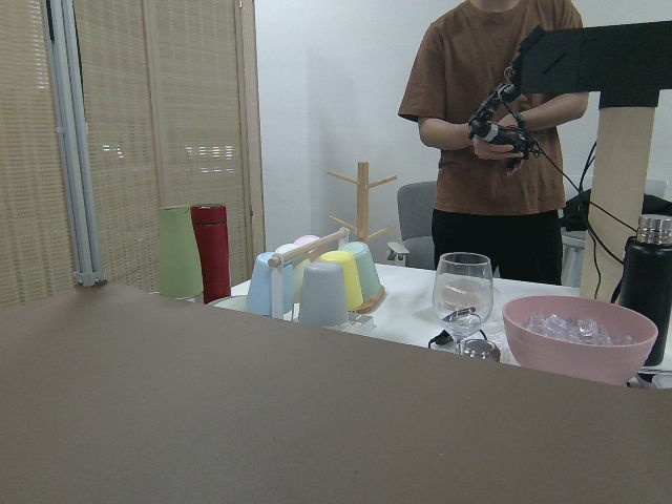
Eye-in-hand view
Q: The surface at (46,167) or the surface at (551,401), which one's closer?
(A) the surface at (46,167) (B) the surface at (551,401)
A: B
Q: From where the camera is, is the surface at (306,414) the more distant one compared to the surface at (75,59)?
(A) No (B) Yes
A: A
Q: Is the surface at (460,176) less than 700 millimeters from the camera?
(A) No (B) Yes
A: A
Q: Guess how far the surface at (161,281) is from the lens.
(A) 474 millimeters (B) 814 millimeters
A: B
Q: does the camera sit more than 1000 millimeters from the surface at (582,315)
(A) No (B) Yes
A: A
